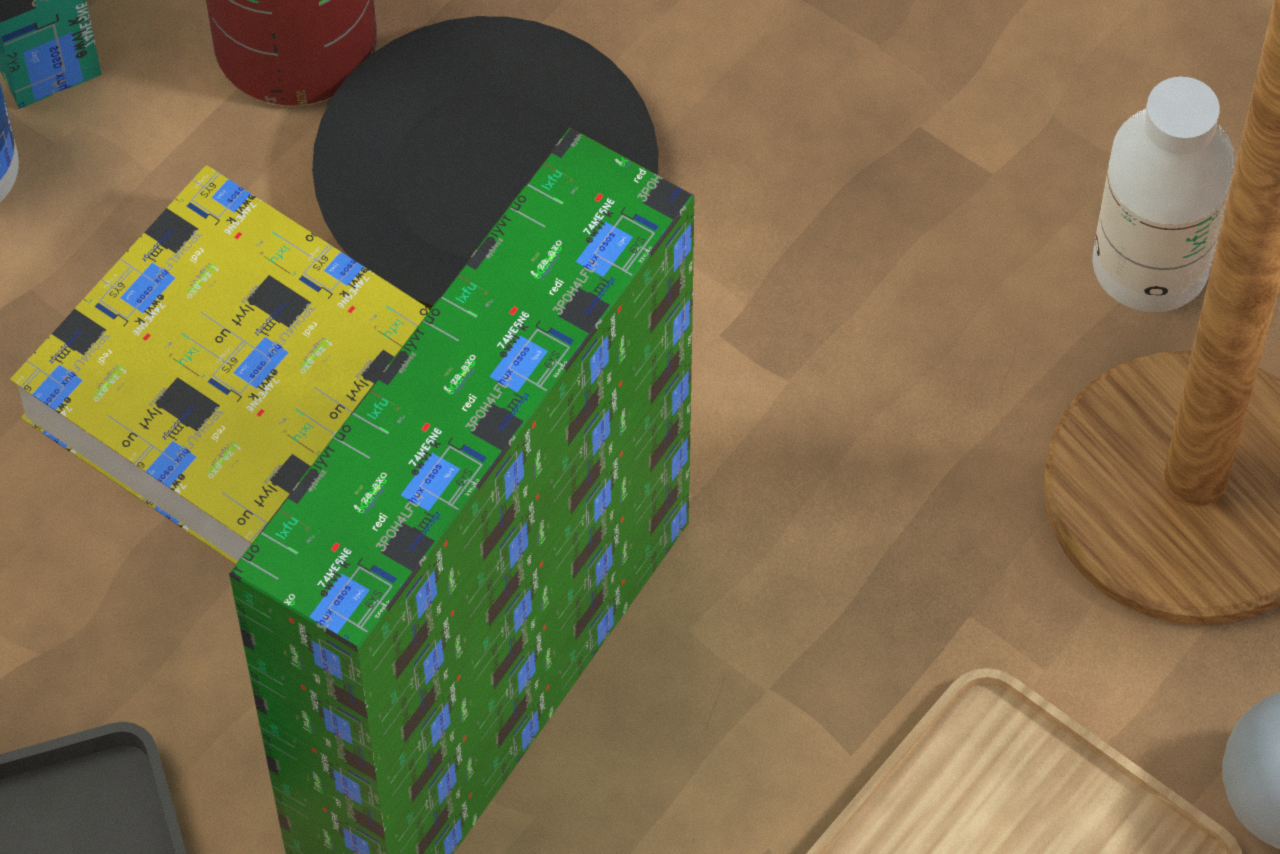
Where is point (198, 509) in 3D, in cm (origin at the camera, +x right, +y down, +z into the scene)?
(-18.5, 3.5, 176.5)

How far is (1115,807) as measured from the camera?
172.8 centimetres

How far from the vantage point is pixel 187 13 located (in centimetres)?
191.6

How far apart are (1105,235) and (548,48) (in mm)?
268

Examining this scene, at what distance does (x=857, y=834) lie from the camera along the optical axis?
1.722 meters

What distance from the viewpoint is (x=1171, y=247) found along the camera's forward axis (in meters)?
1.792

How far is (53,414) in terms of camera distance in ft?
5.874

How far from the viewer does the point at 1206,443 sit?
5.677 ft

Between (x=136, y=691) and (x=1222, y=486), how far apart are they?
18.26 inches

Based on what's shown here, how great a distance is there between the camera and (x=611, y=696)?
1.755 metres

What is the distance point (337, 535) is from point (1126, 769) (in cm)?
40.3

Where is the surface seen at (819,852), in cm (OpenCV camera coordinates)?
(7.3, 17.3, 171.1)

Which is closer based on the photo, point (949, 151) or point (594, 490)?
point (594, 490)

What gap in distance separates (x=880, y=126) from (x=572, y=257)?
37.7 cm

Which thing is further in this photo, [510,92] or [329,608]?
[510,92]

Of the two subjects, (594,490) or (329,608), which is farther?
(594,490)

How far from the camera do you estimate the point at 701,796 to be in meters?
1.734
